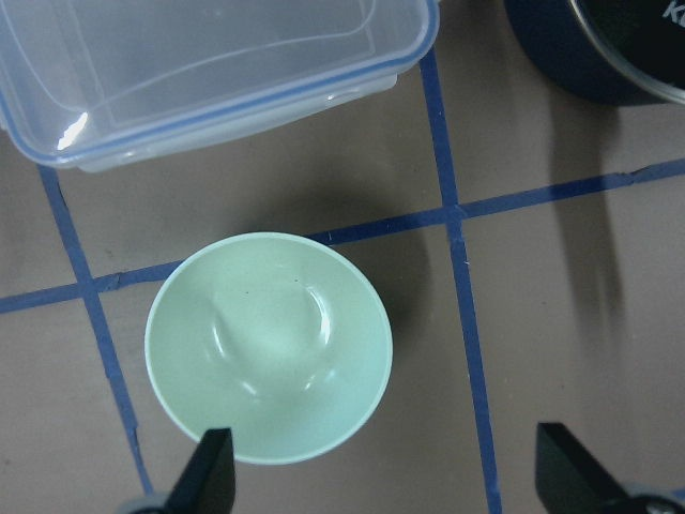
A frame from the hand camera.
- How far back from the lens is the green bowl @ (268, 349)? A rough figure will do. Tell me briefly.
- It's 329 mm away.
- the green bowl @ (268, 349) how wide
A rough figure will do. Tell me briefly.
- My estimate is 134 mm.
